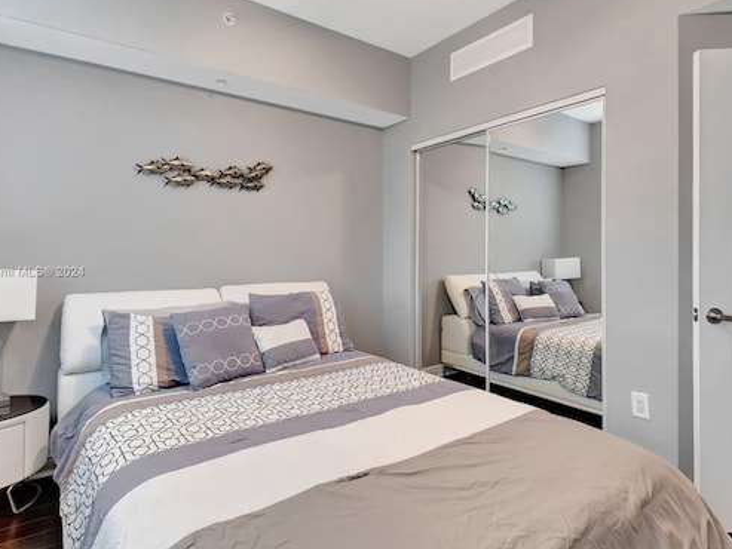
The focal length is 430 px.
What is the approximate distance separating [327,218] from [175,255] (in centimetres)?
116

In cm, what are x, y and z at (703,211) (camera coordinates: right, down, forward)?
(150, -28, 191)

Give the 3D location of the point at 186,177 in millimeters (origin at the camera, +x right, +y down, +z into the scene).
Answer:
(-1135, -614, 2747)

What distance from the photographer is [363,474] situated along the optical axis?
1.22 m

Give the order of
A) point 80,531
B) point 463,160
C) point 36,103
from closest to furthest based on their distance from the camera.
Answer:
point 80,531, point 36,103, point 463,160

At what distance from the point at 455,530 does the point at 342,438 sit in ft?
1.90

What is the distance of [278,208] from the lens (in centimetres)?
315

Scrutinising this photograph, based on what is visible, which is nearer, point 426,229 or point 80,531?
point 80,531

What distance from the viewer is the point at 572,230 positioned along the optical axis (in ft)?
8.01

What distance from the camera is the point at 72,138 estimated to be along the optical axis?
2399 mm

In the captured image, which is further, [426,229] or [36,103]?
[426,229]

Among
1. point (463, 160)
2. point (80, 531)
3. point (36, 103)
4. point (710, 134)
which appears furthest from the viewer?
point (463, 160)

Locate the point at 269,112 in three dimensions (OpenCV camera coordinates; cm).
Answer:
(-69, -116, 309)

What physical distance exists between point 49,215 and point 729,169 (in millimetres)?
3340

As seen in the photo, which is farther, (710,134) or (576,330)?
(576,330)

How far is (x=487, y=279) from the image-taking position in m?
2.98

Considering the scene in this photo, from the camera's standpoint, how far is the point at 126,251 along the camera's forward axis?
2577 mm

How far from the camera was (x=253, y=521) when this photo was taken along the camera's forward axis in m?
1.00

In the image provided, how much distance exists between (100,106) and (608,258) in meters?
2.91

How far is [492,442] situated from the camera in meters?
1.40

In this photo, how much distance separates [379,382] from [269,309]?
842 mm

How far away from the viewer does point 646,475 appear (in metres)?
1.26

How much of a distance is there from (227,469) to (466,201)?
8.01ft
